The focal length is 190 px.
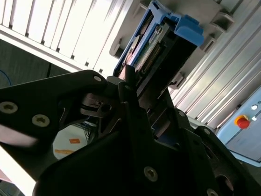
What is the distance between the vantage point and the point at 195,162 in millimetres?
82

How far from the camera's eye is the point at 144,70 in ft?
0.462

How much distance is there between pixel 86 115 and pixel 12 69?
1.570 metres

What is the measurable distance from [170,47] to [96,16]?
344mm

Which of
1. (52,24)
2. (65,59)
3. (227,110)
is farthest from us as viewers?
(227,110)

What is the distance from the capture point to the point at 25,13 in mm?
420

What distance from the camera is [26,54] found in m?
1.323

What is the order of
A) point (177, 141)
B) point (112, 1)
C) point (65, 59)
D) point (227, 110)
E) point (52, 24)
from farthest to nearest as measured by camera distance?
point (227, 110), point (65, 59), point (52, 24), point (112, 1), point (177, 141)

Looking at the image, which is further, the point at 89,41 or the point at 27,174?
the point at 89,41

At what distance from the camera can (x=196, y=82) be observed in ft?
1.622

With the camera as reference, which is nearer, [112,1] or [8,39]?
[112,1]

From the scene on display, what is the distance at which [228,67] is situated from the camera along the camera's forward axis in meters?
0.470

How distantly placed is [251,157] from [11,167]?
703mm

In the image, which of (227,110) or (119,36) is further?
(227,110)

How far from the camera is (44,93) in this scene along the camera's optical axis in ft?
0.271

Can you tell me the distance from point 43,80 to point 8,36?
466 mm

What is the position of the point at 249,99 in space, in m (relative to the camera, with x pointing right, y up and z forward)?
(0.310, -0.004, 0.482)

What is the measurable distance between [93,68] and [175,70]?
0.380 m

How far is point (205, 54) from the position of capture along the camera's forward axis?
1.468 ft

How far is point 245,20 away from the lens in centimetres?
41.2

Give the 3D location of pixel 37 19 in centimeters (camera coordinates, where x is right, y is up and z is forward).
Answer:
(-21.8, 18.2, 42.6)

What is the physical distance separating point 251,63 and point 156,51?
43.7 cm

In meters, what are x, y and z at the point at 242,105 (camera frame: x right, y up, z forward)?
(0.301, -0.019, 0.493)
